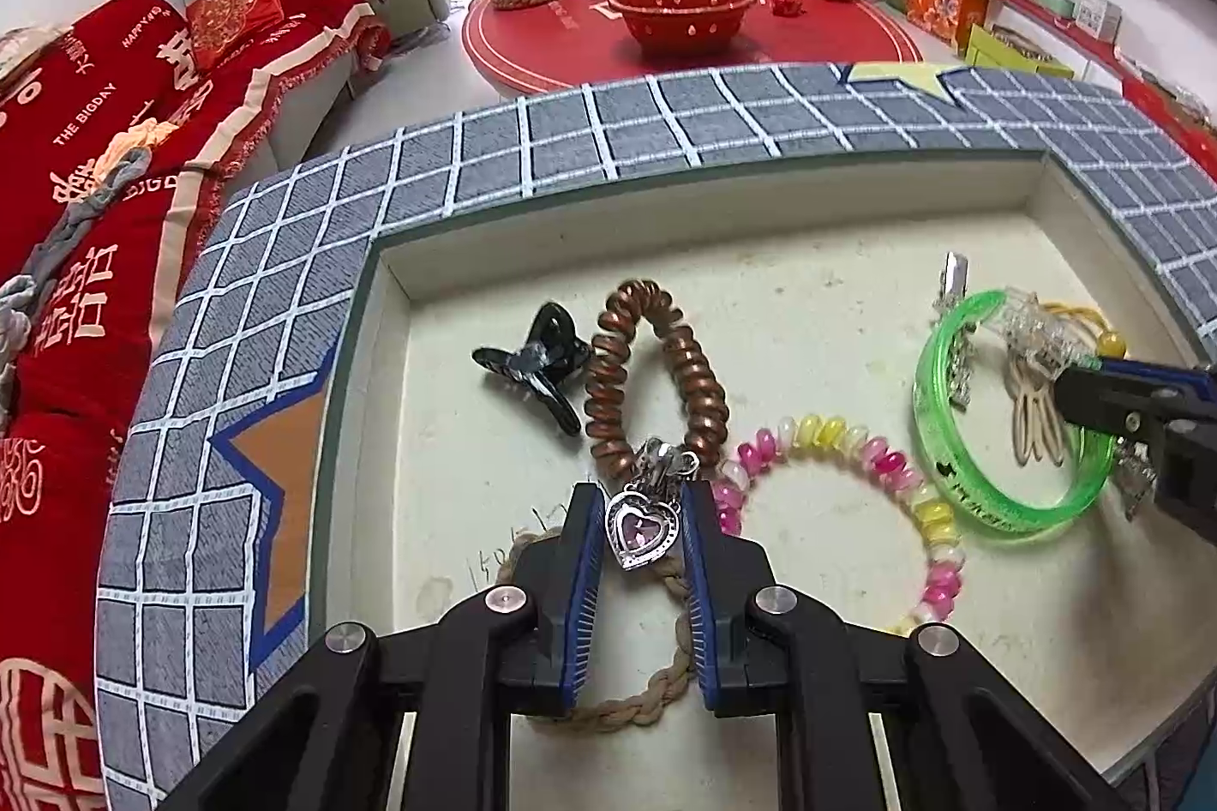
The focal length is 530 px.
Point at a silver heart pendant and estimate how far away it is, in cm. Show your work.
Position in the image: (641, 528)
Edges: (627, 488), (657, 559)
Size in pixels = √((657 − 627)² + (559 − 488)²) = 77 px
Physical size ≈ 1.9 cm
Depth = focal length × physical size ÷ size in pixels = 530 × 1.9 ÷ 77 = 13.1 cm
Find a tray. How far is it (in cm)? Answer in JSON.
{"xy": [803, 273], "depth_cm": 18.2}
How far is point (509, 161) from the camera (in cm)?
25.1
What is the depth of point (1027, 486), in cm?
12.7
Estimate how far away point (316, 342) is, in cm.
19.0
